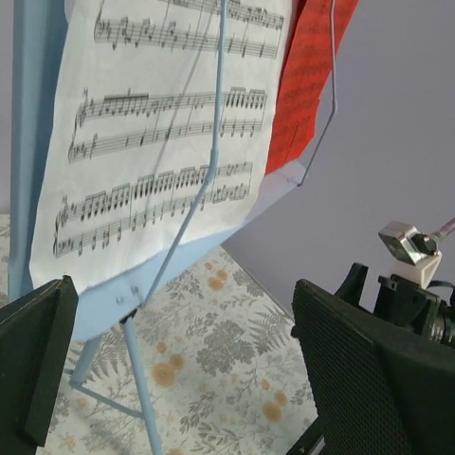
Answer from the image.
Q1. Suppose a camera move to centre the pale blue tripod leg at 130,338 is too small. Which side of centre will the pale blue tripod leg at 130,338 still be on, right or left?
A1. left

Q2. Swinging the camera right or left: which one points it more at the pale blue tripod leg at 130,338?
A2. left

